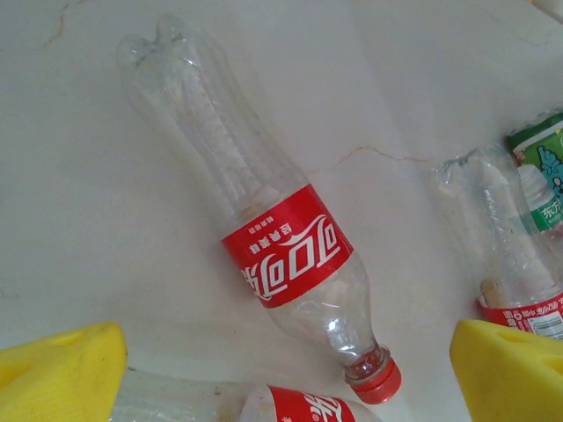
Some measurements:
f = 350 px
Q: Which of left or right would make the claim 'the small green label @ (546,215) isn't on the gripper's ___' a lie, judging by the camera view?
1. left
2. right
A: 2
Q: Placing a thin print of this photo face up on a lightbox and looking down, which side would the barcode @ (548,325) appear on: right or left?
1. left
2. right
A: 2
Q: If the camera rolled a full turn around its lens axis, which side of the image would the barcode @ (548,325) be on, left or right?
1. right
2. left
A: 1
